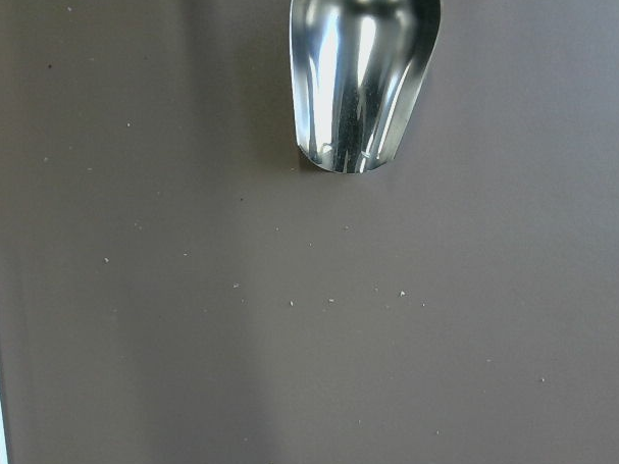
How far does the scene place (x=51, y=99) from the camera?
337 mm

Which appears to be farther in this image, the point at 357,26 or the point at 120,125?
the point at 120,125

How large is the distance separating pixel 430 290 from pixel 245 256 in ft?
0.448

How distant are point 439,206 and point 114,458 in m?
0.300

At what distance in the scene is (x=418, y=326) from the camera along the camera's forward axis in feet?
1.125

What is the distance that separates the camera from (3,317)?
0.341 m

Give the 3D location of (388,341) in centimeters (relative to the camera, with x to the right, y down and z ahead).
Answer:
(5.7, 7.9, 34.3)

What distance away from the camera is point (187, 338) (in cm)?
34.2

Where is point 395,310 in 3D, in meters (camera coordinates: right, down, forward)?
(0.062, 0.057, 0.343)

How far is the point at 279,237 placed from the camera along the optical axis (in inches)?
13.41

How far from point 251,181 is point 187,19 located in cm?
12.3

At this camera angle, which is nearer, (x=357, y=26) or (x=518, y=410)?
(x=357, y=26)

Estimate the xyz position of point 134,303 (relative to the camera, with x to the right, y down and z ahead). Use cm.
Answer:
(-12.7, 5.2, 34.1)

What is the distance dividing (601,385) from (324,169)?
25.7 cm

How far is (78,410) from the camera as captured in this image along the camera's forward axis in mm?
344

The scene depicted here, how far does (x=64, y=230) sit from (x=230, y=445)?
197mm

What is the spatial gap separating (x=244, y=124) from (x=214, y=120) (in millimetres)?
21

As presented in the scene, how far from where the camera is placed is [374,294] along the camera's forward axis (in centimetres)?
34.2

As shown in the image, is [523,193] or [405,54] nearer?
[405,54]

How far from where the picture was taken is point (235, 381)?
0.344m

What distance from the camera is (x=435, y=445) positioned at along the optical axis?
34.6cm
